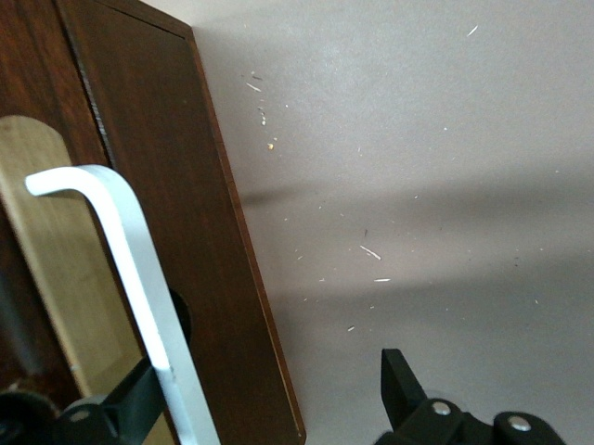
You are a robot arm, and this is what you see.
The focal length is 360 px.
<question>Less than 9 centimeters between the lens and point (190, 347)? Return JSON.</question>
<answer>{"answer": false}</answer>
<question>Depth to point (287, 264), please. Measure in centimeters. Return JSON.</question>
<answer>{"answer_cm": 28.1}</answer>
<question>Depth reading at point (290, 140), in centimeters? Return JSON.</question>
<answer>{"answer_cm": 25.5}</answer>
